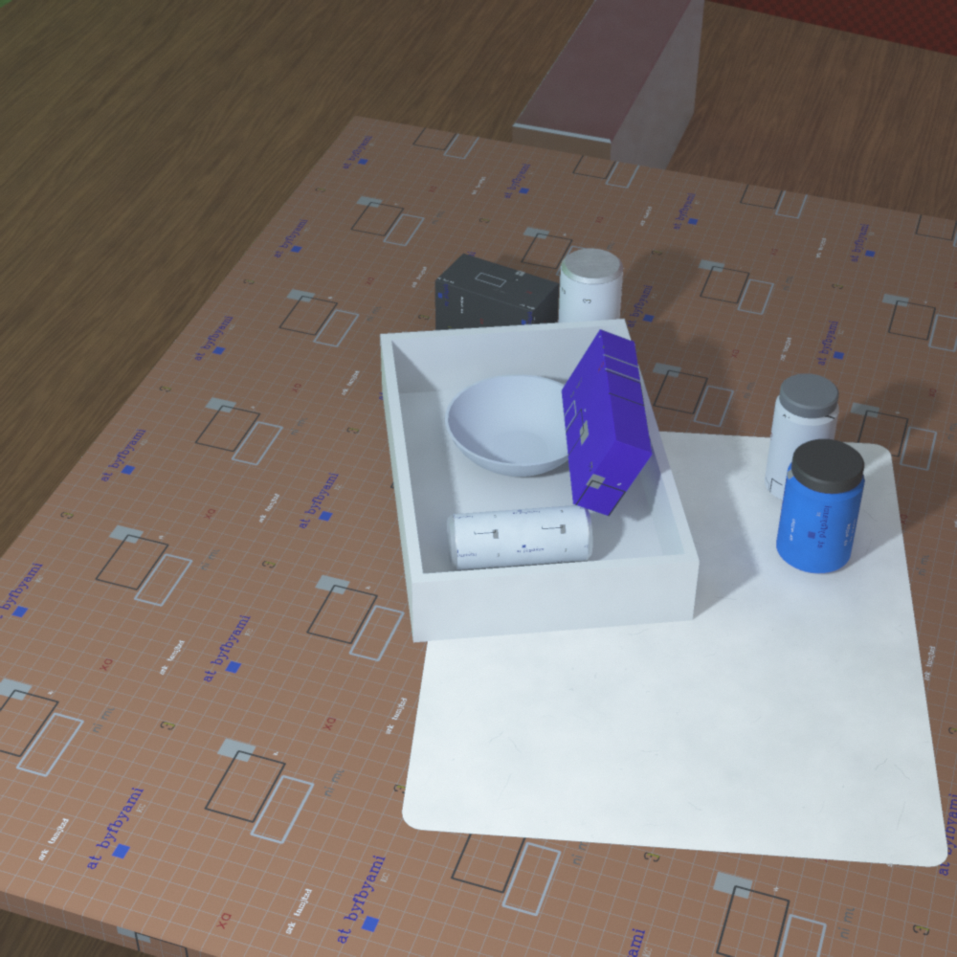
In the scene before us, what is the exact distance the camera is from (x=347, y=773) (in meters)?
1.505

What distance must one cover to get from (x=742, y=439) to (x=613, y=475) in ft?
0.810

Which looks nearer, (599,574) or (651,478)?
(599,574)

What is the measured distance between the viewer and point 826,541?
166.1 centimetres

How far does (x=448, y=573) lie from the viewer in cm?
158.4

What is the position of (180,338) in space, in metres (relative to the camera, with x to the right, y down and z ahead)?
(-0.333, -0.157, 1.982)

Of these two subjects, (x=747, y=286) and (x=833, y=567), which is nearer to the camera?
(x=833, y=567)

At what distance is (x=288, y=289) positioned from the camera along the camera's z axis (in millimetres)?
2057

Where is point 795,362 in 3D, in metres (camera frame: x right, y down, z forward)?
(0.350, -0.128, 1.956)

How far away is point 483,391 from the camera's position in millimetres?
1849

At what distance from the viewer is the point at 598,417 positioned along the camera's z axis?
1688 mm

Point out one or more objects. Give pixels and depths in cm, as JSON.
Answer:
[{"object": "bowl", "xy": [510, 424], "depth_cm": 185.5}, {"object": "can", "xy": [519, 537], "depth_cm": 166.2}]

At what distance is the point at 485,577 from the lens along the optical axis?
1.581 meters

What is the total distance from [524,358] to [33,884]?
0.771m

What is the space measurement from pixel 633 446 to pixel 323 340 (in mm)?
484

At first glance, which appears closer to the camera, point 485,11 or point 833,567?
point 833,567

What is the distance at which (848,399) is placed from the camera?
6.250 ft

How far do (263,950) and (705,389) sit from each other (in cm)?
82.5
